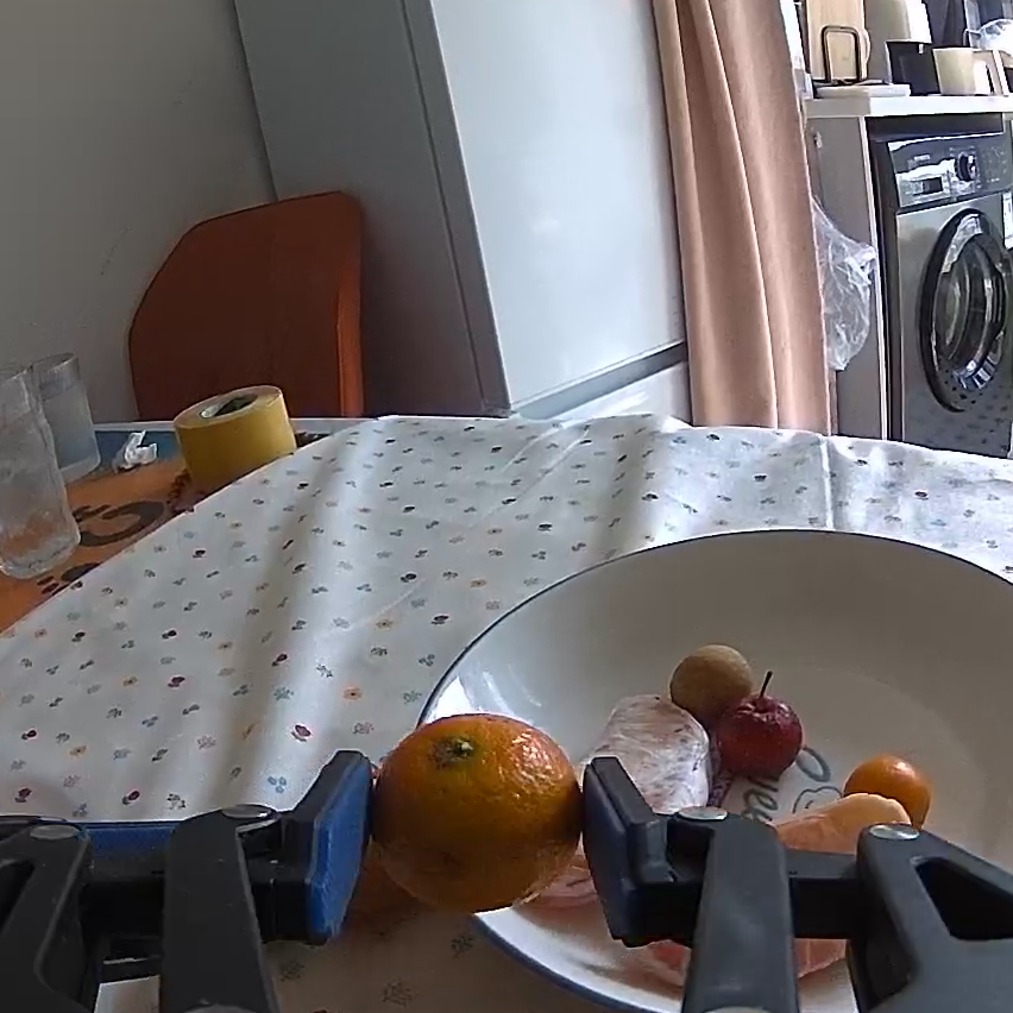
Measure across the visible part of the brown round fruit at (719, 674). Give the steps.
Actual size ≈ 2.6 cm
Edges: (680, 707), (742, 656)
Size in the image = sqrt((742 - 680)^2 + (707 - 656)^2) = 80 px
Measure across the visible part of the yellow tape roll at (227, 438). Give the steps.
Actual size ≈ 7.7 cm
Edges: (183, 457), (286, 413)
Size in the image = sqrt((286 - 183)^2 + (457 - 413)^2) = 112 px
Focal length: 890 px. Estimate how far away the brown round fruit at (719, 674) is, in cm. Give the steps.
Distance from the camera = focal length * actual size / size in the image = 890 * 2.6 / 80 = 28.9 cm
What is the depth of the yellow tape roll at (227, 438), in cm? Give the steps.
Distance from the camera = focal length * actual size / size in the image = 890 * 7.7 / 112 = 61.2 cm
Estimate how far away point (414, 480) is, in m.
0.527
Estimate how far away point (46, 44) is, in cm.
106.0
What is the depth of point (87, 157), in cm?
115.9
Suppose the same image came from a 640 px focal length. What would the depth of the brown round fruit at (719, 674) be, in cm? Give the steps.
Distance from the camera = focal length * actual size / size in the image = 640 * 2.6 / 80 = 20.8 cm
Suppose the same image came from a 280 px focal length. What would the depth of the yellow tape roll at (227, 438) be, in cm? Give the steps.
Distance from the camera = focal length * actual size / size in the image = 280 * 7.7 / 112 = 19.2 cm
